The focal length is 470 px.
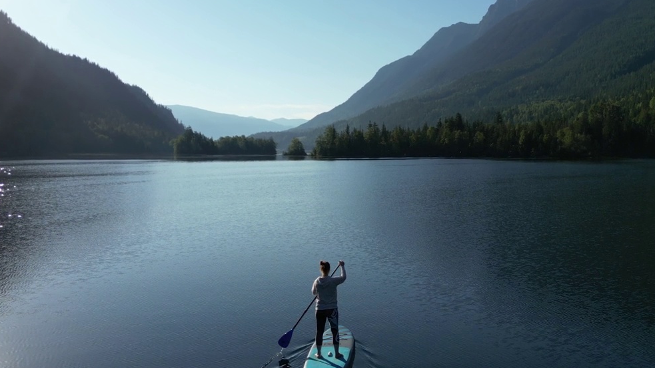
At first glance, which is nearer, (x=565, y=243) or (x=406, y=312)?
(x=406, y=312)

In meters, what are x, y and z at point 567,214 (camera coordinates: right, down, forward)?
(24.31, 3.13, 47.09)

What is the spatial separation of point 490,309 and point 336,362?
9.57m

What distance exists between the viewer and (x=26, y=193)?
72521 millimetres

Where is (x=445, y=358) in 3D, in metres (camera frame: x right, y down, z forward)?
(4.19, 6.20, 16.48)

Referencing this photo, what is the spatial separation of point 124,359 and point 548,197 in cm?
5717

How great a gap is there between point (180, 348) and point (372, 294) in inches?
393

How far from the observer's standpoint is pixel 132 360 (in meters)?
17.0

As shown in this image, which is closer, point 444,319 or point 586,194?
point 444,319

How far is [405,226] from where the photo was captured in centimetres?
4248

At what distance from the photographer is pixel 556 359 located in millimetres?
16471

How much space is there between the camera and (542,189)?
69.5 metres

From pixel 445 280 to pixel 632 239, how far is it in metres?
19.5

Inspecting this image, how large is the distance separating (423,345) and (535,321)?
582 centimetres

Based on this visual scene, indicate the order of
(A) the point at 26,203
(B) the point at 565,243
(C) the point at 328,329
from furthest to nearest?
(A) the point at 26,203 > (B) the point at 565,243 > (C) the point at 328,329

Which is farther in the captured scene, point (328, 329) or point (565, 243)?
point (565, 243)

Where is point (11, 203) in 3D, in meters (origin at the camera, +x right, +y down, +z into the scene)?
(-41.12, 2.57, 61.68)

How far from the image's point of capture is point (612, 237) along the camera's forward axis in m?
36.5

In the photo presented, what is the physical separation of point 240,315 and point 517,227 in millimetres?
28112

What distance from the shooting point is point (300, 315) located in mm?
21529

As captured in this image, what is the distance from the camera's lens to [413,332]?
1888 centimetres

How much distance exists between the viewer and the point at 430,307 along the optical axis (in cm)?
2185

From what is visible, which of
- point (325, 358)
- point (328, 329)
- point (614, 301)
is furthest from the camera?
point (614, 301)
